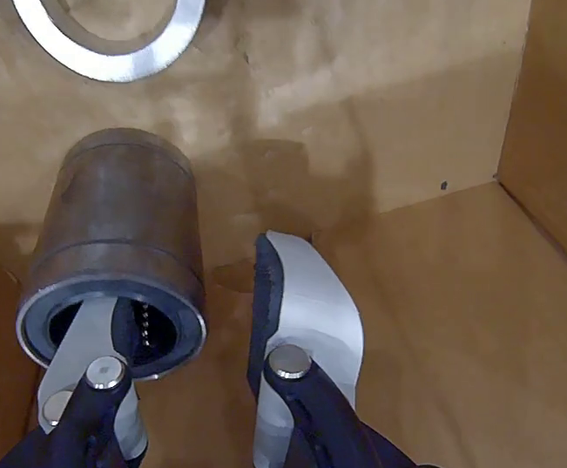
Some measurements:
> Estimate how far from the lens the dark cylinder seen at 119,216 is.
Roughly 11.7 centimetres.
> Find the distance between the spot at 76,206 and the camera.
Its depth is about 11.9 centimetres.
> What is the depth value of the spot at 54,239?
I'd say 11.2 centimetres.
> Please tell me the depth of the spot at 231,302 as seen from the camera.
The spot at 231,302 sits about 18.6 centimetres away.
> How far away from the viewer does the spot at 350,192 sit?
Close to 18.2 centimetres.
